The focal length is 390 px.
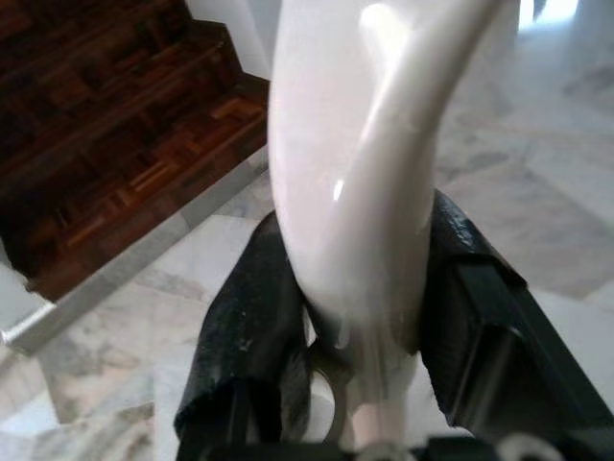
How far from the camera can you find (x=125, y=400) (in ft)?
2.978

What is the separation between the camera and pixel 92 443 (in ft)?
2.839

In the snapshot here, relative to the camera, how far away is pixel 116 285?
1.142 meters

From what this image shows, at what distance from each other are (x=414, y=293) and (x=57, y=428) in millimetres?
1134

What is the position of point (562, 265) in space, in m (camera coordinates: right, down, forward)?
(0.566, 0.089, 0.865)

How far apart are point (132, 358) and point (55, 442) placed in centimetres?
22.8

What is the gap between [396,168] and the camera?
79 millimetres

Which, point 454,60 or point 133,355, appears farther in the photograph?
point 133,355

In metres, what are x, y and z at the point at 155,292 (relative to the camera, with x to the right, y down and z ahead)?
(-0.428, 0.188, 1.099)

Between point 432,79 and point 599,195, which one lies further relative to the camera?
point 599,195

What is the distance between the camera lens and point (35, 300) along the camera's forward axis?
3.324 feet

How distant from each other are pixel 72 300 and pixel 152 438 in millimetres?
465

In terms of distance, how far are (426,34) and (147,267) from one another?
123.1 cm

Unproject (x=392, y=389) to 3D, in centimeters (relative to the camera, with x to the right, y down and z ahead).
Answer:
(1.8, 3.4, 8.0)

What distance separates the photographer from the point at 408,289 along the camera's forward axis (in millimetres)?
64

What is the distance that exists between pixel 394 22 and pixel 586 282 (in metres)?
0.979

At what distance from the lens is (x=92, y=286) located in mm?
1095

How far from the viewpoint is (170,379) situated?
35.86 inches

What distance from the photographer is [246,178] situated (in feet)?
4.245

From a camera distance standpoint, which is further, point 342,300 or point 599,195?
point 599,195

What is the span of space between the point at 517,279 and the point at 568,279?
0.948m
